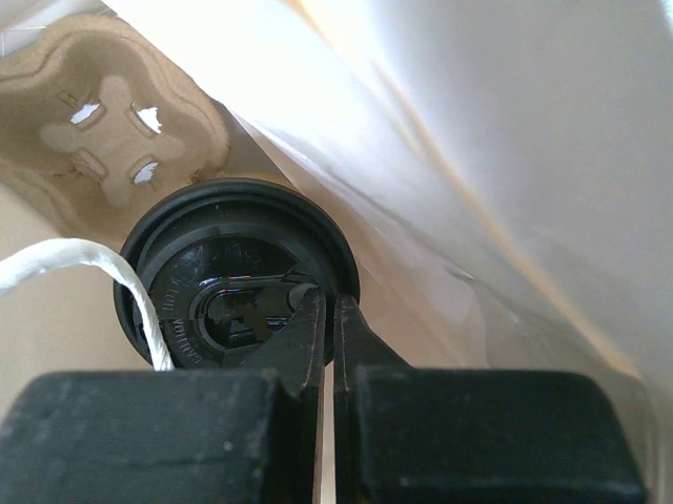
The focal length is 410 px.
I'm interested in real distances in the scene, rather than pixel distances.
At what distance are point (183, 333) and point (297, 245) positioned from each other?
0.048 meters

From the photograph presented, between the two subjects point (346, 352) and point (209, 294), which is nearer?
point (346, 352)

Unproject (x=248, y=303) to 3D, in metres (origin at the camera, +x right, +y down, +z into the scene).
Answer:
(-0.030, 0.018, 0.140)

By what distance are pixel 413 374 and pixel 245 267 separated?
0.108m

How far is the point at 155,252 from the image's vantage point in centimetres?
13.1

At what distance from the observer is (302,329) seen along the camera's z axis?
10.2 centimetres

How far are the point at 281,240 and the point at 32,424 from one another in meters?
0.104

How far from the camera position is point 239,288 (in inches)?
5.39

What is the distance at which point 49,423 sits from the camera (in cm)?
3.1

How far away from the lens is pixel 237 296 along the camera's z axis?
0.138 meters

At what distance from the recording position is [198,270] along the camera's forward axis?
0.133m

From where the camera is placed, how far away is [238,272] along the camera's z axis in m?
0.135

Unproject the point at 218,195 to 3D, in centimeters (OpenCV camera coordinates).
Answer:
(-4.0, -1.9, 13.7)

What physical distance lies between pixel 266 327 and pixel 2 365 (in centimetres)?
22.5

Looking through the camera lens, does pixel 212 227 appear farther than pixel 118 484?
Yes

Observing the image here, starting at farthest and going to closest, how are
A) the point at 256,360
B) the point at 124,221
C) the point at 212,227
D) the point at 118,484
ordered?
the point at 124,221
the point at 212,227
the point at 256,360
the point at 118,484

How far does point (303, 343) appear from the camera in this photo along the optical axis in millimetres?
93

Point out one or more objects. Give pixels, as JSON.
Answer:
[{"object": "pulp cup carrier", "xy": [105, 131]}]
